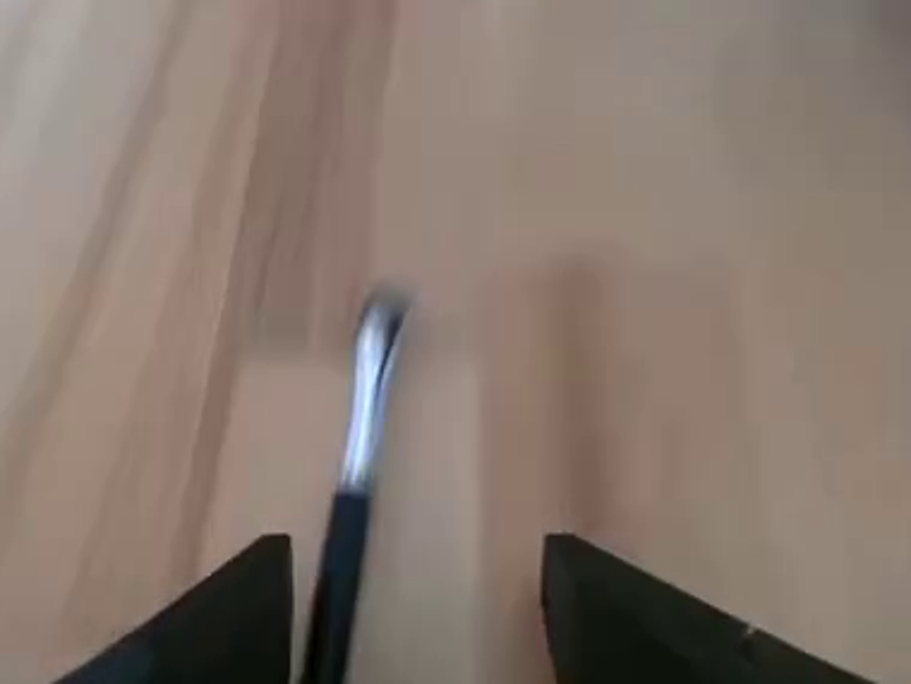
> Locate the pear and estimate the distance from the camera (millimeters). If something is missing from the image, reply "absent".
absent
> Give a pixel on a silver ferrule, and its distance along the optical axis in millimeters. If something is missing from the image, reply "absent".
(367, 418), 131mm
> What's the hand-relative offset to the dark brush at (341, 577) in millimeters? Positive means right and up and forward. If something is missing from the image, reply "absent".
(-12, -4, 6)
